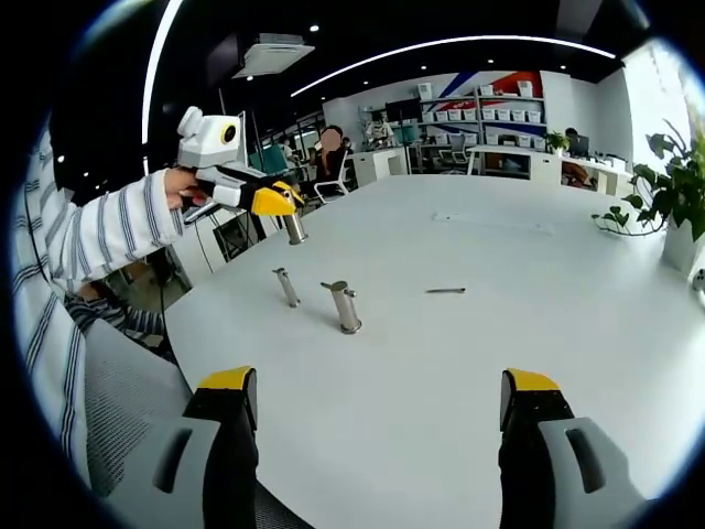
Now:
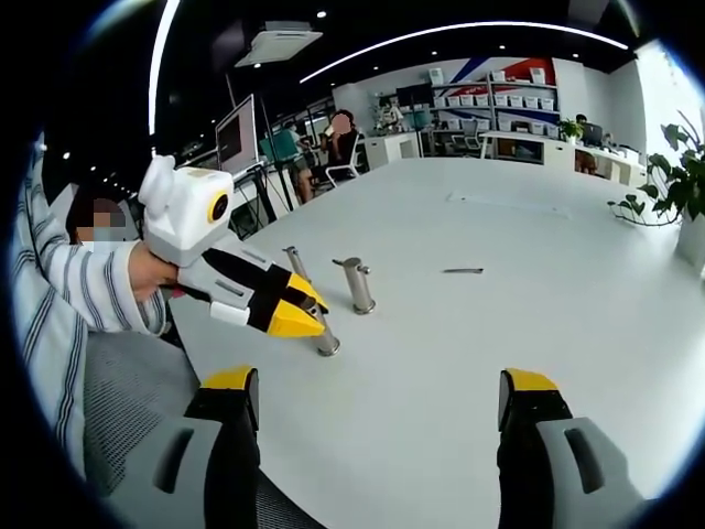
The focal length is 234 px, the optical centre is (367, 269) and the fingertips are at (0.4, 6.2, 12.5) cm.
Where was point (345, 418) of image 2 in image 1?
[337, 428]
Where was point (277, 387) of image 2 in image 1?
[271, 400]
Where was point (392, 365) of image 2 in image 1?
[380, 381]
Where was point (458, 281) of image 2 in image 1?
[442, 301]
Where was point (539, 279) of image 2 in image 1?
[521, 296]
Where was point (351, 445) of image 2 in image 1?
[344, 453]
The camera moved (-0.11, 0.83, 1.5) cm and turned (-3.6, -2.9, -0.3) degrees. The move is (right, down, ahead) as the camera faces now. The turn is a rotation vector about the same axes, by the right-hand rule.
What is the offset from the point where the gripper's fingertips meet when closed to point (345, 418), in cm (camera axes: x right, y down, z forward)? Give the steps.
Same point in image 1: (337, 428)
Lens distortion: too large to triangulate
Depth by eye ≈ 16.5 cm
Right of the camera ≈ -1.8 cm
Down from the camera ≈ 12.3 cm
From the fingertips = (right, down, depth) − fingertips = (-1.8, 12.3, 16.5) − (0.4, 6.2, 12.5) = (-2.2, 6.1, 4.0) cm
Is that point where the fingertips would close? no
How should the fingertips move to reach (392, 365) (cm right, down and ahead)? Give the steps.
Same point in image 1: (380, 381)
Lens distortion: small
Without the rotation = (380, 381) rotated by (3.6, 2.9, 0.3) degrees = (391, 364)
Shift in x = 391 − 392 = -1 px, too small to triangulate
Depth by eye ≈ 20.2 cm
Right of the camera ≈ 2.3 cm
Down from the camera ≈ 8.8 cm
From the fingertips = (right, down, depth) − fingertips = (2.3, 8.8, 20.2) − (0.4, 6.2, 12.5) = (1.9, 2.6, 7.7) cm
Is that point where the fingertips would close? no
